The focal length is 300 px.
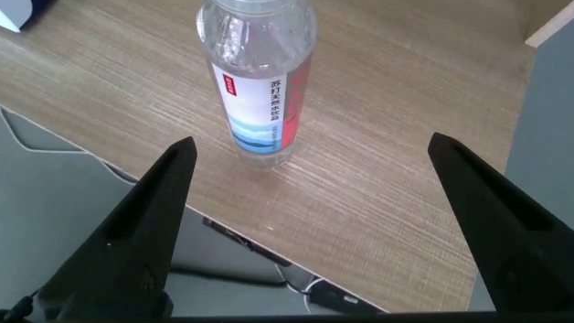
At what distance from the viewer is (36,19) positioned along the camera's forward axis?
12.38 inches

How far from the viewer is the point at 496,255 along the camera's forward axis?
0.263ft

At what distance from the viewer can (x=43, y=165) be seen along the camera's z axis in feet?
3.19

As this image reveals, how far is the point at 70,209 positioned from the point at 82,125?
32.77 inches

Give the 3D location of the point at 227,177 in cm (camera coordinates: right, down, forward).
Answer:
(-5.5, 1.4, 27.7)

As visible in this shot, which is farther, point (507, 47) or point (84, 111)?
point (507, 47)

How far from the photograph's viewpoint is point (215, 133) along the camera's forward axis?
0.29 metres

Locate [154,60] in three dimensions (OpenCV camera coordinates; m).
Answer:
(-0.138, -0.105, 0.309)

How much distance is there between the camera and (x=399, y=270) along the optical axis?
26.1 centimetres

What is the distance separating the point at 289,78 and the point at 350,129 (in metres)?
0.17

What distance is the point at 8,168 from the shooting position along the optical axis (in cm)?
96.4

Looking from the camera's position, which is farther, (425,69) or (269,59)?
(425,69)

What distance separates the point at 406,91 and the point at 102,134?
0.31 metres

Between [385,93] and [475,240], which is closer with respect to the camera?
[475,240]

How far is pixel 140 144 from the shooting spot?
282mm

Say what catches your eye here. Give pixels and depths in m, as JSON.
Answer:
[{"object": "bottle", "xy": [261, 79], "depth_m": 0.133}]

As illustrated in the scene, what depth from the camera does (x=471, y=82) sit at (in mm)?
327

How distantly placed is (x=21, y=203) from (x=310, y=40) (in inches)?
46.39
